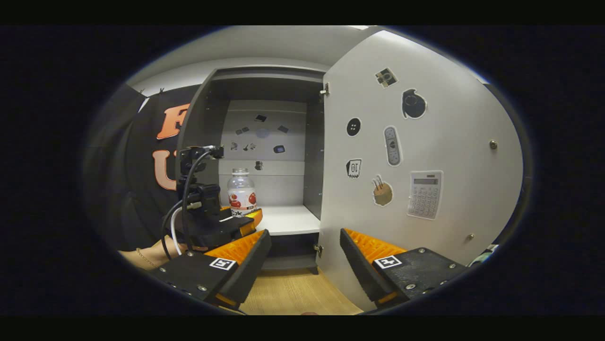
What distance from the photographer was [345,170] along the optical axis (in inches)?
11.40

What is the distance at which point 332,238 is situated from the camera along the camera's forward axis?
0.33 m

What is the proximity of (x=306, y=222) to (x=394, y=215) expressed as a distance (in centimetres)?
34.3

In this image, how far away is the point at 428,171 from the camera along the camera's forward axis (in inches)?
4.52

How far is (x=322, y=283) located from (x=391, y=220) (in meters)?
0.48

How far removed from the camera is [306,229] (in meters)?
0.41

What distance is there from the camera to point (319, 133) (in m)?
0.46

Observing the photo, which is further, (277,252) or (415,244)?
(277,252)

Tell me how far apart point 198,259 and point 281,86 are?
61.2 centimetres

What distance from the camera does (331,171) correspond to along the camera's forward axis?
35.3 cm

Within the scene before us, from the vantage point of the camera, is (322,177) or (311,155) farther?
(311,155)

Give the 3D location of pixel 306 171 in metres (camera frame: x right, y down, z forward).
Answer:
(0.015, -0.015, 0.624)

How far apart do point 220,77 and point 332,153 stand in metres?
0.48

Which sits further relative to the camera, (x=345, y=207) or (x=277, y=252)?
(x=277, y=252)

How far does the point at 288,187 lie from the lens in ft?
2.16

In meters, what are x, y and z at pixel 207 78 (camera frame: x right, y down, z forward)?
(-0.295, -0.335, 0.300)

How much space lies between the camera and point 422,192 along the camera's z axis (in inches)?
4.79

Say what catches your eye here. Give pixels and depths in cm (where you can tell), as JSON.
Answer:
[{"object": "bottle", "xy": [241, 193]}, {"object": "black cloth wall", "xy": [148, 157]}, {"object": "wooden tabletop", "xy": [293, 293]}, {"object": "cabinet door", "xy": [416, 156], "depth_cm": 13.1}, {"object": "grey cabinet", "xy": [264, 141], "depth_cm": 62.4}]
